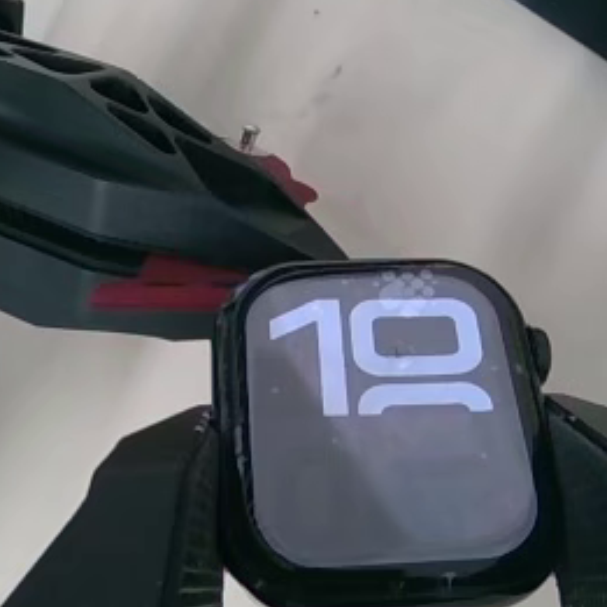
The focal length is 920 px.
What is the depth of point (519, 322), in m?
0.099
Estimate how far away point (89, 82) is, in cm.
10.4
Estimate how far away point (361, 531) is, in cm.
8.7
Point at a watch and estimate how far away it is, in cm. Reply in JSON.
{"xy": [387, 438], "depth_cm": 9.1}
